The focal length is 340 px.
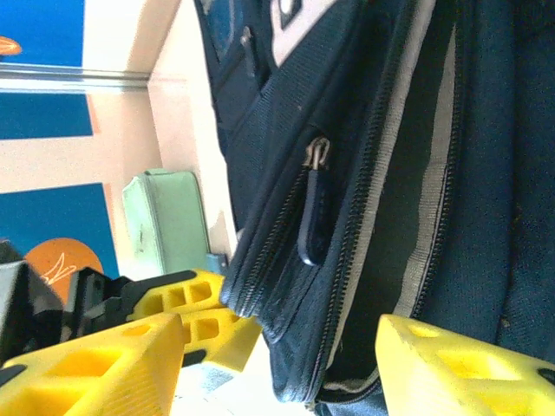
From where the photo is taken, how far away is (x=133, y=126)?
804 mm

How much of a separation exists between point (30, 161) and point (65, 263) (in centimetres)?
22.0

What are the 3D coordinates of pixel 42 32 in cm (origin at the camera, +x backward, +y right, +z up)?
(-60.3, -41.6, 31.4)

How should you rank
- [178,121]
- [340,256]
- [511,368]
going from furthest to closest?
[178,121] → [340,256] → [511,368]

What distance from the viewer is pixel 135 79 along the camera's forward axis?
80.5cm

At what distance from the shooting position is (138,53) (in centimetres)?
71.7

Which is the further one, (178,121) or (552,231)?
(178,121)

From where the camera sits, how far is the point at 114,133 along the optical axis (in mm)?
782

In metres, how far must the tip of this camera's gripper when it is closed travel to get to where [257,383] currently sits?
0.480

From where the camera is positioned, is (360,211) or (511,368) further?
(360,211)

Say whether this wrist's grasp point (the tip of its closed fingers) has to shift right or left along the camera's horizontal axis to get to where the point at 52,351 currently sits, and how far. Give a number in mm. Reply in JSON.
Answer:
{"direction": "left", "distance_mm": 47}

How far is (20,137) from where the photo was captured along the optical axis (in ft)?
2.261

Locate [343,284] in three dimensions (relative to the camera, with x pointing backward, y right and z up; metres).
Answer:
(-0.113, 0.022, -0.025)

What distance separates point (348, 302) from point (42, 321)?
5.21 inches

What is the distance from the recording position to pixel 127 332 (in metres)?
0.078

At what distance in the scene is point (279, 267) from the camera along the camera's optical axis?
126mm

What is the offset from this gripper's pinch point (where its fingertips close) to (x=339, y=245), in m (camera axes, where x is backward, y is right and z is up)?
(-0.015, 0.019, 0.022)

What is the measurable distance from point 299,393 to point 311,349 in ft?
0.076

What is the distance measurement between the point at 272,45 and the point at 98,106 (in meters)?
0.675

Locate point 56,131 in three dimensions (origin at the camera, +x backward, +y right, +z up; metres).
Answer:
(-0.724, -0.470, 0.165)

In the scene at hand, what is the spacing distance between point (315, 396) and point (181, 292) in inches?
3.45

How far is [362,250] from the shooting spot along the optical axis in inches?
4.39

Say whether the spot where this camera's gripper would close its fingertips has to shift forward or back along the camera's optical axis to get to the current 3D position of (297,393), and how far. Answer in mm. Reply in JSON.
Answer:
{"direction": "forward", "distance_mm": 34}

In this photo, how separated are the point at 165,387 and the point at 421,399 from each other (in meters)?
0.058

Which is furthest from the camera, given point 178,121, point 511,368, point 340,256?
point 178,121

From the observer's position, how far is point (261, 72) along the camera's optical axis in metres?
0.258

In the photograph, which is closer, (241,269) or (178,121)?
(241,269)
